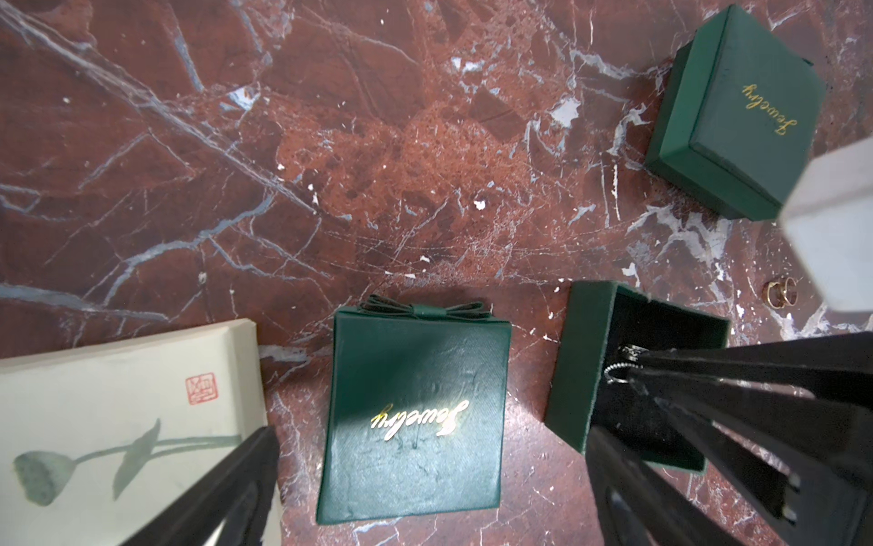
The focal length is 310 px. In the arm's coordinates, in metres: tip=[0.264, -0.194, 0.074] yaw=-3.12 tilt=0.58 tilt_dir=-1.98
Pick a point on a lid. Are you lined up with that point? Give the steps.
Lid: at (737, 108)
Going straight down, the gripper lands at: (408, 397)
Error right in the image ≈ 0.180 m
Error up in the image ≈ 0.136 m
Image right, in the arm's axes = (cos(yaw), sin(yaw)) = (cos(-3.12), sin(-3.12)) = (-1.000, -0.022)
Image up, in the arm's axes = (-sin(yaw), cos(yaw)) = (0.022, -1.000)
Move = error right × image right + error up × image up = 0.180 × (-1.000, -0.022) + 0.136 × (0.022, -1.000) = (-0.177, -0.140) m
Target = tip + move = (0.264, -0.194) + (-0.177, -0.140) = (0.087, -0.334) m
Length of the move = √((-0.177)² + (-0.140)²) = 0.226 m
Lined up (within 0.02 m)? 0.226 ≥ 0.02, so no
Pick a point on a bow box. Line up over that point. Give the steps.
Bow box: at (411, 416)
Going straight down, the gripper lands at: (408, 397)
Error right in the image ≈ 0.002 m
Error up in the image ≈ -0.008 m
Image right, in the arm's axes = (cos(yaw), sin(yaw)) = (cos(-3.12), sin(-3.12)) = (-1.000, -0.022)
Image up, in the arm's axes = (-sin(yaw), cos(yaw)) = (0.022, -1.000)
Move = error right × image right + error up × image up = 0.002 × (-1.000, -0.022) + (-0.008) × (0.022, -1.000) = (-0.002, 0.008) m
Target = tip + move = (0.264, -0.194) + (-0.002, 0.008) = (0.262, -0.186) m
Length of the move = √((-0.002)² + 0.008²) = 0.008 m
Lined up to begin with (within 0.02 m)? 0.008 < 0.02, so yes
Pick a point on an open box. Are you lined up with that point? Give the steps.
Open box: at (579, 359)
Going straight down, the gripper lands at: (408, 397)
Error right in the image ≈ 0.093 m
Error up in the image ≈ 0.009 m
Image right, in the arm's axes = (cos(yaw), sin(yaw)) = (cos(-3.12), sin(-3.12)) = (-1.000, -0.022)
Image up, in the arm's axes = (-sin(yaw), cos(yaw)) = (0.022, -1.000)
Move = error right × image right + error up × image up = 0.093 × (-1.000, -0.022) + 0.009 × (0.022, -1.000) = (-0.093, -0.011) m
Target = tip + move = (0.264, -0.194) + (-0.093, -0.011) = (0.171, -0.205) m
Length of the move = √((-0.093)² + (-0.011)²) = 0.094 m
Lined up (within 0.02 m)? 0.094 ≥ 0.02, so no
